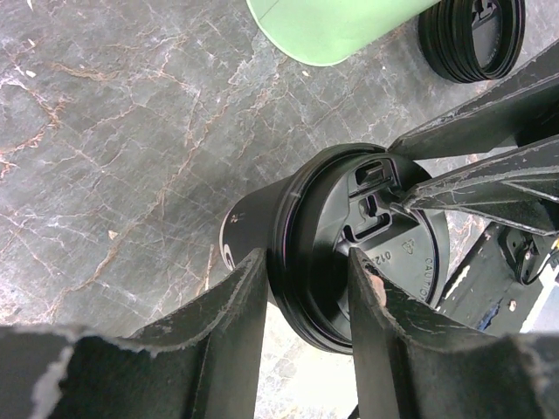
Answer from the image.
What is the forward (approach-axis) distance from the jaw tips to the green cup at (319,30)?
6.2 inches or so.
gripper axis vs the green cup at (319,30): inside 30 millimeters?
yes
